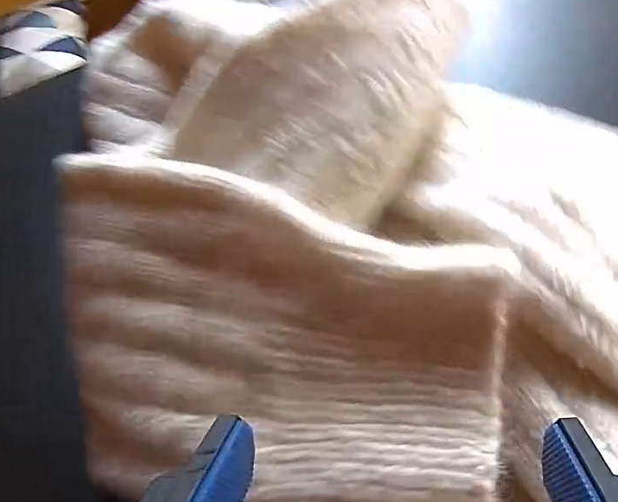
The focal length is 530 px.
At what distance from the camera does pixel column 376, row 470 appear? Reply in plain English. The z-distance from the camera to pixel column 376, row 470 is 14.8 cm.
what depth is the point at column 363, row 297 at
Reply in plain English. From the viewpoint of this photo, the point at column 363, row 297 is 16.2 cm away.
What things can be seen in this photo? Pale beige, fuzzy fabric with a pocket-like section, a fuzzy item tucked behind its edge, a dark surface, a bit of triangle-patterned material and two gripper fingers.
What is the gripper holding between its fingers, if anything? Nothing; the fingers are open.
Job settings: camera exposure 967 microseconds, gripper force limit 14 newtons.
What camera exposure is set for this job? 967 microseconds
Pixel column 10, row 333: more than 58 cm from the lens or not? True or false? false
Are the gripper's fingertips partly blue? Yes, partly blue.
